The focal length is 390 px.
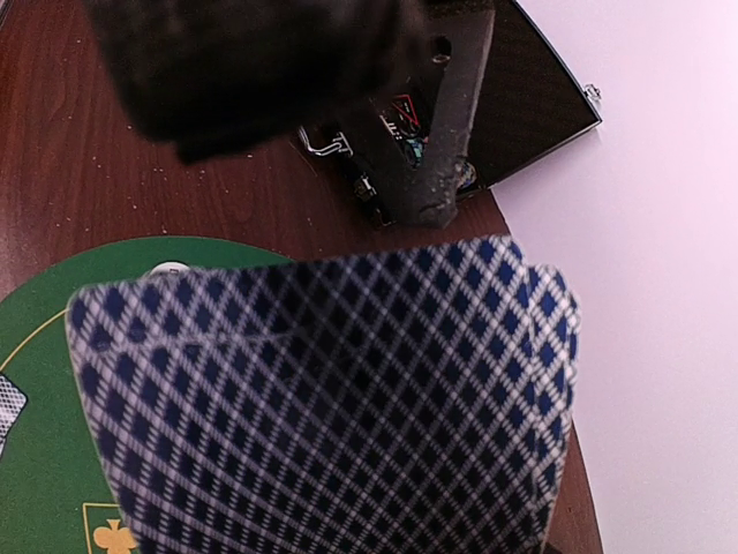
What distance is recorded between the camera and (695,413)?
1.313 feet

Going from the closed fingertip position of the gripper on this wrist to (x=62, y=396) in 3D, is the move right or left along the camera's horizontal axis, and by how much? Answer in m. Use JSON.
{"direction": "left", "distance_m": 0.215}

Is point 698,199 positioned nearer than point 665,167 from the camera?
Yes

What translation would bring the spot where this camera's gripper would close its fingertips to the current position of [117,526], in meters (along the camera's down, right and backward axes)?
(0.117, -0.176, -0.095)

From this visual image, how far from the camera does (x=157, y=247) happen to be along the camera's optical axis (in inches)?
11.04

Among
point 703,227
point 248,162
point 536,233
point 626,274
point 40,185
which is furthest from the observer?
point 536,233

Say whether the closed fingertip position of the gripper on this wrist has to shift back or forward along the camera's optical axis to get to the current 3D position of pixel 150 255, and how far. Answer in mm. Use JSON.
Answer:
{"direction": "forward", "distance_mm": 183}

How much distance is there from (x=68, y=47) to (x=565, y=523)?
0.87 m

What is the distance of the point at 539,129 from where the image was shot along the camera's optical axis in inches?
19.70

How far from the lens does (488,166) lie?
1.777ft

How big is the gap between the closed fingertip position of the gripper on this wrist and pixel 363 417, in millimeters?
56

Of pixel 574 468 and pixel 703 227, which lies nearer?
pixel 703 227

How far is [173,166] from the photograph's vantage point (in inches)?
12.37

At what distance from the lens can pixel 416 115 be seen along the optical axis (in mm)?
531

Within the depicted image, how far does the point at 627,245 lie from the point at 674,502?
415 mm

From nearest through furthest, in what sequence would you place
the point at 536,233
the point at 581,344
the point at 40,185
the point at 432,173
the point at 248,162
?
the point at 432,173
the point at 40,185
the point at 248,162
the point at 581,344
the point at 536,233

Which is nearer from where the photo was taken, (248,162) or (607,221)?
(248,162)

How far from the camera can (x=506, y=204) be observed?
0.62 meters

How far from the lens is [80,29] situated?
287 mm

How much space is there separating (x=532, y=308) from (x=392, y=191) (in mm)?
71

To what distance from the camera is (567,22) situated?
1.593 ft

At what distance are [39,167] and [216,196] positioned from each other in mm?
167

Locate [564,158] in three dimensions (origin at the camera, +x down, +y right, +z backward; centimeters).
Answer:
(-17.7, 29.3, -53.6)

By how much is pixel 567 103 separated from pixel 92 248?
1.915 feet

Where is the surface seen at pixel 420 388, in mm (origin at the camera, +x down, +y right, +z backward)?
(15, 6, -49)

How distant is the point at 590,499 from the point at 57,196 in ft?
2.63

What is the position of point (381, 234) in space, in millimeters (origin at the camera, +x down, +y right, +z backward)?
(-44, 8, -437)
